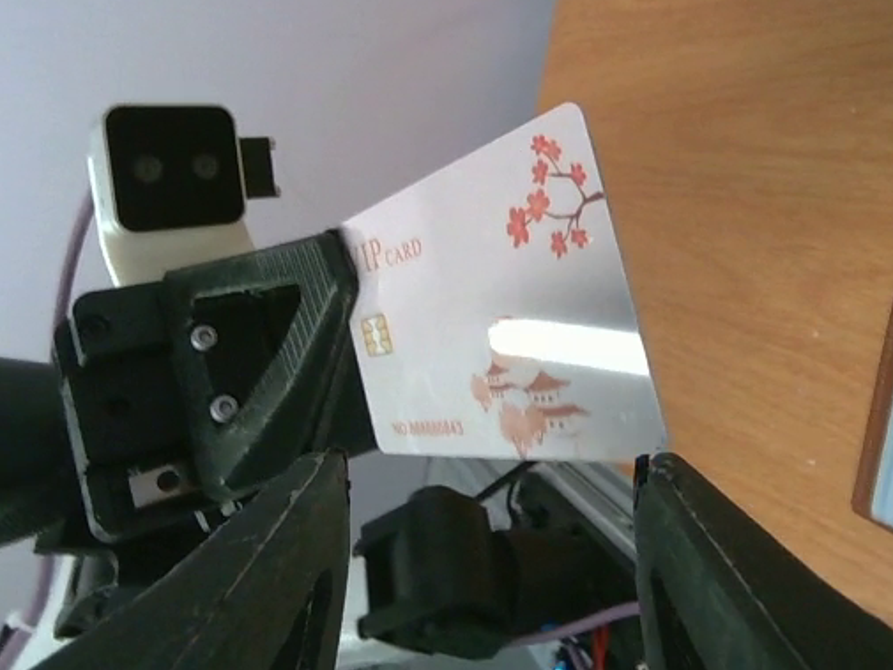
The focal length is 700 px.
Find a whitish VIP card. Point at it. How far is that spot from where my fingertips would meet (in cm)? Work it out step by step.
Where the fingertips would meet: at (491, 490), depth: about 9.5 cm
Whitish VIP card: at (497, 338), depth: about 12.1 cm
Forward = object depth - fingertip depth = 12.1 - 9.5 = 2.6 cm
Right of the fingertips: about 0.1 cm
Down from the fingertips: about -1.7 cm
Straight-line distance = sqrt(forward^2 + right^2 + down^2) = sqrt(2.6^2 + 0.1^2 + (-1.7)^2) = 3.1 cm
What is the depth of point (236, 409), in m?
0.187
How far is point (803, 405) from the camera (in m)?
0.339
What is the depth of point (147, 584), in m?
0.280
